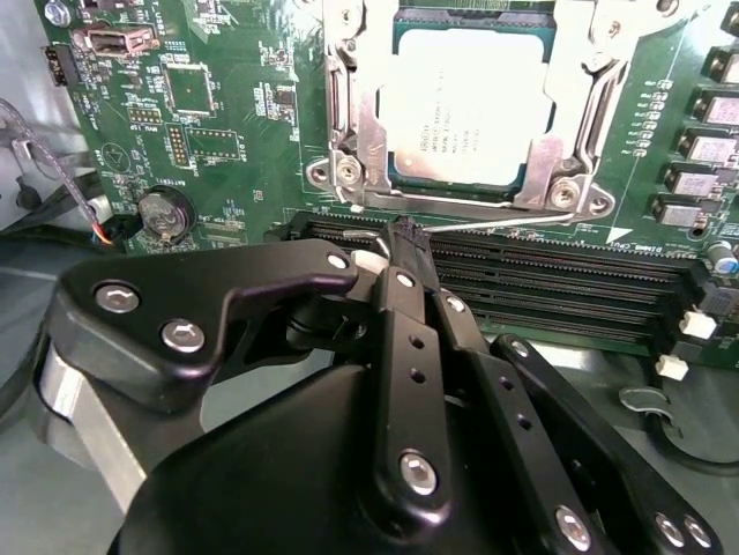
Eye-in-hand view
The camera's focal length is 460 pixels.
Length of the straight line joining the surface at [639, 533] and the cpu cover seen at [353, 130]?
roughly 4.8 inches
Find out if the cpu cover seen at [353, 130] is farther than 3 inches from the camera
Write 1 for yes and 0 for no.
1
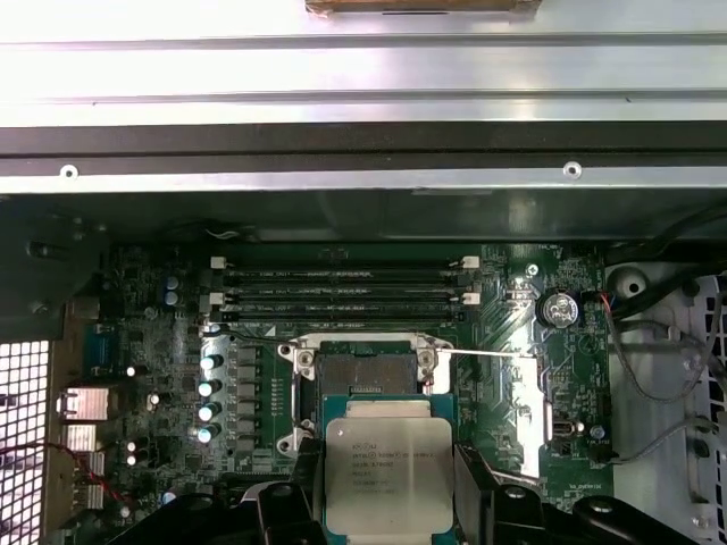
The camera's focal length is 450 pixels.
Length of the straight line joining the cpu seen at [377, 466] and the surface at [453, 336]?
roughly 5.1 inches
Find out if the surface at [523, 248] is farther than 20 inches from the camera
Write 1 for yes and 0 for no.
0
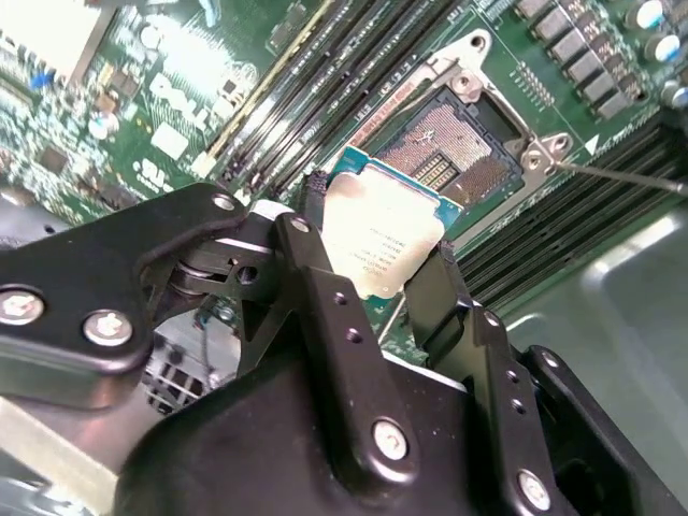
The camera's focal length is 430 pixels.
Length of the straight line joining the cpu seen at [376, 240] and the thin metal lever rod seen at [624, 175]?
roughly 3.6 inches
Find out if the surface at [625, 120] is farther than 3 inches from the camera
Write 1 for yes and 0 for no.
1
